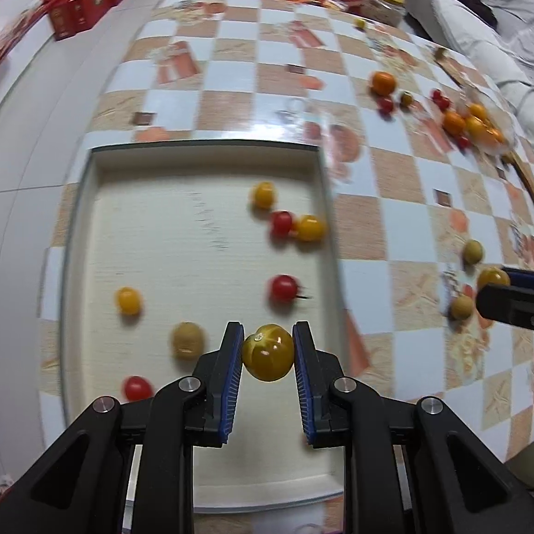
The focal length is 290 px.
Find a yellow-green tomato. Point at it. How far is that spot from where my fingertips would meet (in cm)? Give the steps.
Where the fingertips would meet: pixel (267, 330), depth ~ 13.1 cm
Yellow-green tomato: pixel (269, 348), depth ~ 10.8 cm
Ahead = object depth - fingertip depth = 10.8 - 13.1 = -2.3 cm
Right of the fingertips ~ 0.1 cm
Down from the fingertips ~ 0.1 cm
Distance = sqrt(ahead**2 + right**2 + down**2) = sqrt((-2.3)**2 + 0.1**2 + 0.1**2) = 2.3 cm
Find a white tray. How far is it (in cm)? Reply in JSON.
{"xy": [167, 223], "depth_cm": 22.6}
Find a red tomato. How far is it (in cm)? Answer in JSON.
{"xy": [136, 388], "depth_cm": 16.9}
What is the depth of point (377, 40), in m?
0.38
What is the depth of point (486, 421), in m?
0.21
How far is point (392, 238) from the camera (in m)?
0.26
